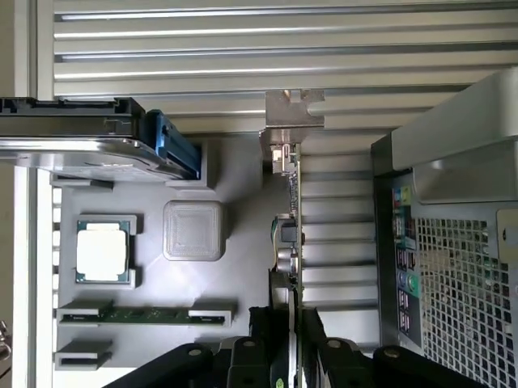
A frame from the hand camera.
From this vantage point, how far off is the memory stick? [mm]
274 mm
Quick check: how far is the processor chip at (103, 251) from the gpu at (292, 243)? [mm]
199 mm
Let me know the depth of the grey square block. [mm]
150 mm
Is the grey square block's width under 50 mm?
yes
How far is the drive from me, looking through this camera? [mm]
144 mm
